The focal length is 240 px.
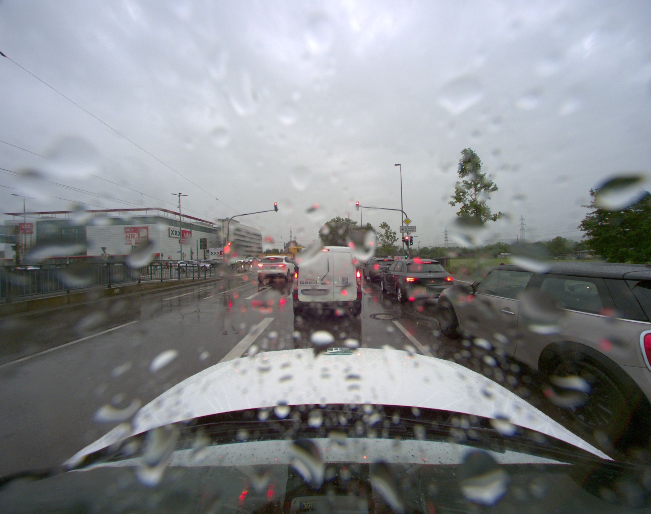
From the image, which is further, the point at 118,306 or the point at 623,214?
the point at 623,214

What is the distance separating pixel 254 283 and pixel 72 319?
7545 millimetres

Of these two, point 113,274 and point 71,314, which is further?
point 113,274

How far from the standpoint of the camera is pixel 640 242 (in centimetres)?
2606

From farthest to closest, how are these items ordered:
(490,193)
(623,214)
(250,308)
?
(623,214), (490,193), (250,308)

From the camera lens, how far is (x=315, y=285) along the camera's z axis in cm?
588

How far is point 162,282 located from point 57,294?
4352mm

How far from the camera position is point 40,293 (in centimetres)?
708

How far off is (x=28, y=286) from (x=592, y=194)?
156 feet

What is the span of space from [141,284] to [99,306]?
111 inches

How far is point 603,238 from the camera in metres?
28.9

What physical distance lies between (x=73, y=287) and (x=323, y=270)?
848cm

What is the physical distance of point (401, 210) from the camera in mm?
29548

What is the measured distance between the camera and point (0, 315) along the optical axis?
6072 mm

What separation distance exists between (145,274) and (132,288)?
1086 mm

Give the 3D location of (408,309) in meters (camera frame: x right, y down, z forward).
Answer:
(2.33, 1.58, 7.26)

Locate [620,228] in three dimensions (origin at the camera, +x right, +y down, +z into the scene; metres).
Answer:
(32.73, -3.06, 27.41)

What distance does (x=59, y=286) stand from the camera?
24.8 feet

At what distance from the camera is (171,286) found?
1228cm

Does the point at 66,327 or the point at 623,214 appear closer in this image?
the point at 66,327

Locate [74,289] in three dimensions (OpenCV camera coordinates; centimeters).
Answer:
(-838, 109, 798)

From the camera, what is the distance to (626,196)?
1174 inches

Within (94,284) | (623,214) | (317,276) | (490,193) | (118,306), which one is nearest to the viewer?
(317,276)
